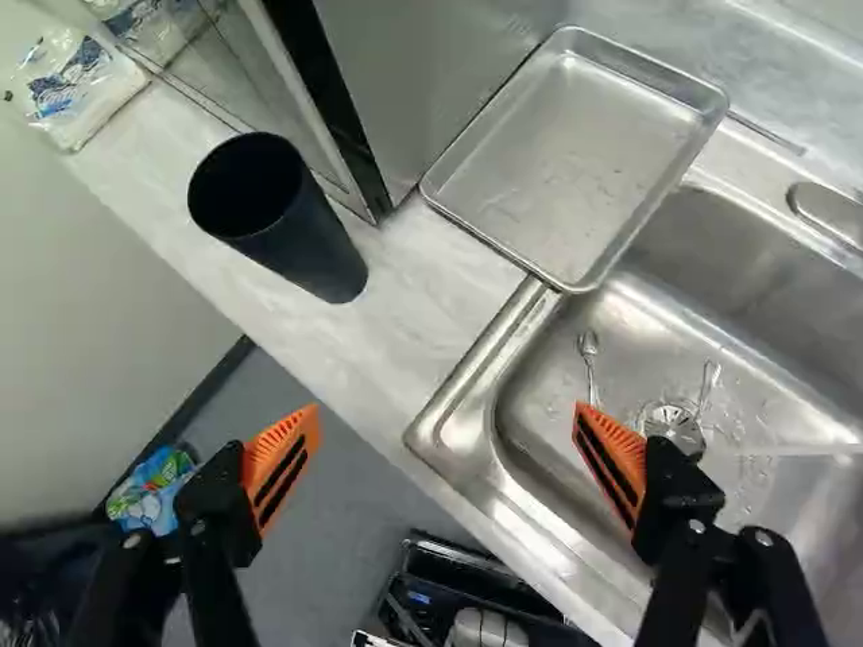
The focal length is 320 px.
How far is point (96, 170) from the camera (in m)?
0.459
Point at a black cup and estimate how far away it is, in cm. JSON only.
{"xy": [256, 198], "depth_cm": 27.5}
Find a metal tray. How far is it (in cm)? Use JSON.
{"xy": [564, 165], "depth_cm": 39.4}
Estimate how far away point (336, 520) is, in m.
1.128
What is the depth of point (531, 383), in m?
0.538
